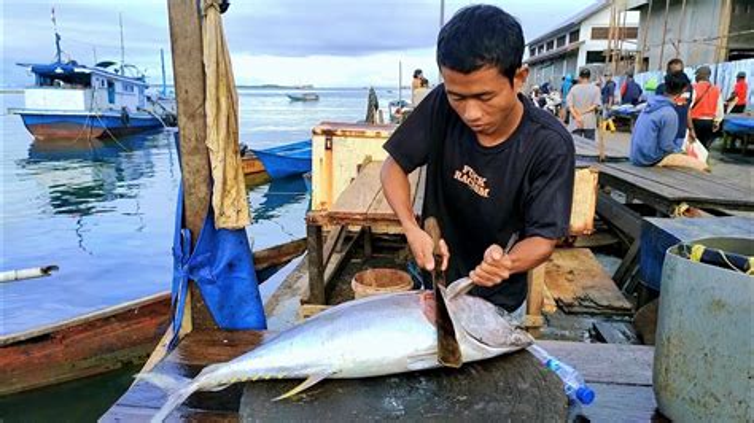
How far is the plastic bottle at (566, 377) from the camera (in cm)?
178.5
